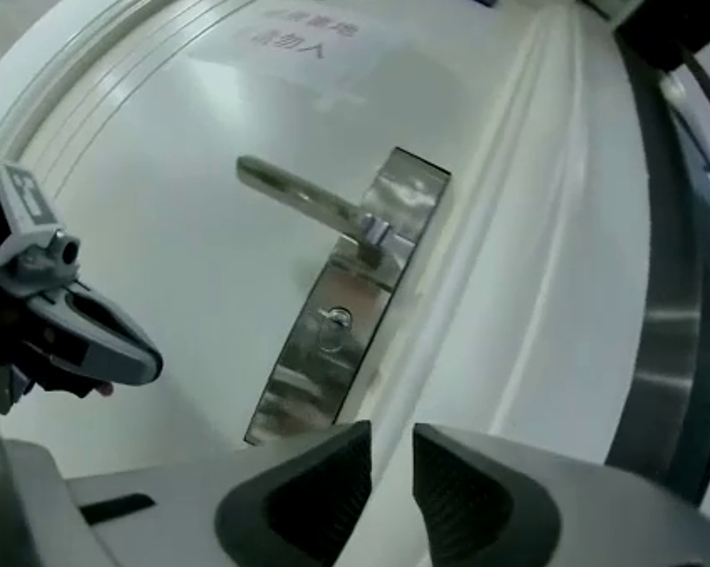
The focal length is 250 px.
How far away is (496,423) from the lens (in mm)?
159

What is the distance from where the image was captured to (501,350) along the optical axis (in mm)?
175

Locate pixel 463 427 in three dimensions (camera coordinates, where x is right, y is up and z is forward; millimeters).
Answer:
(81, -111, 165)

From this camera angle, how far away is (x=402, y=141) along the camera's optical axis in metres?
0.270

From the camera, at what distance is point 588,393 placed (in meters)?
0.189

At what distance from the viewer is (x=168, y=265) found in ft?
0.771

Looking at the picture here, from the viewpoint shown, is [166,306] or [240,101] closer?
[166,306]

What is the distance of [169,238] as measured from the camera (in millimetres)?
240

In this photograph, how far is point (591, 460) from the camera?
0.172 meters

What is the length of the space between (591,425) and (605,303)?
0.471ft

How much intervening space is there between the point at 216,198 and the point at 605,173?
0.496 meters

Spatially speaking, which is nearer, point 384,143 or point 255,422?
point 255,422

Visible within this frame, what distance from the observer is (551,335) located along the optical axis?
0.197 meters

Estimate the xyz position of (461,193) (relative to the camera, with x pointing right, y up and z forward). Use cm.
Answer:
(11.3, 10.1, 25.4)

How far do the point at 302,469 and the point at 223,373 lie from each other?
7.34 inches

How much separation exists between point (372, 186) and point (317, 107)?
0.433ft

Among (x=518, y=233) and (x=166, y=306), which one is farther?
(x=166, y=306)

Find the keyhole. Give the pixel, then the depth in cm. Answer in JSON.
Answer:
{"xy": [335, 323], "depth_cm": 21.5}
